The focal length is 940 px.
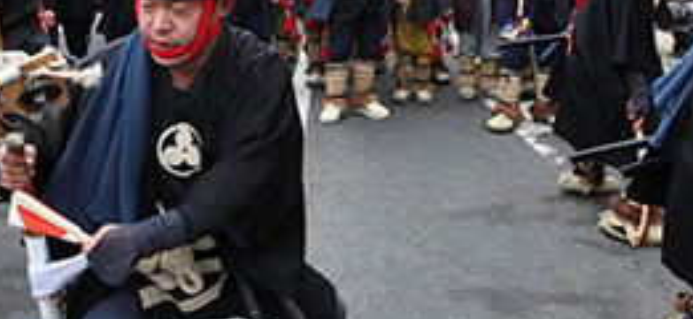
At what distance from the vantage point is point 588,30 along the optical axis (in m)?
5.61

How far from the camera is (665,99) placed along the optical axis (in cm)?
378

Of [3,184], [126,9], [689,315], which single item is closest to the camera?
[3,184]

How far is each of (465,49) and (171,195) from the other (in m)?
7.08

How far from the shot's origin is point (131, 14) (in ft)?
28.1

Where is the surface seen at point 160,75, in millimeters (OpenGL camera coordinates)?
(-548, 245, -2707)

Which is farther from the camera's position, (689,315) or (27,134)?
(689,315)

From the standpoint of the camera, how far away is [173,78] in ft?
8.91

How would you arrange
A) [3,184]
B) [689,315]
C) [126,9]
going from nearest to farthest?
[3,184], [689,315], [126,9]

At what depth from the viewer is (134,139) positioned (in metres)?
2.57

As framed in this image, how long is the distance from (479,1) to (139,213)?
23.1 feet

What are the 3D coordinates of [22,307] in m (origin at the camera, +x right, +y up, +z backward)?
(-1.54, -0.70, -4.38)

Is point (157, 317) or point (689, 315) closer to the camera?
point (157, 317)

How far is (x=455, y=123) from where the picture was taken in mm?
8280

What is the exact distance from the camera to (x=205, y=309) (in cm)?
286

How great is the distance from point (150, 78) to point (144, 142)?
0.62 ft

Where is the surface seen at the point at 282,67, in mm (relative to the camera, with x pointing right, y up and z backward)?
(-193, 273, -2776)

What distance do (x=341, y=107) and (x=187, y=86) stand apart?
5753 mm

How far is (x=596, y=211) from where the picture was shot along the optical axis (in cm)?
604

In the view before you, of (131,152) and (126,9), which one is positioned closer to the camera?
(131,152)

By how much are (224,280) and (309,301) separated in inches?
10.6

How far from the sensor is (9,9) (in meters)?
5.99

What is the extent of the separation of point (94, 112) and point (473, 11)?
6.95 m
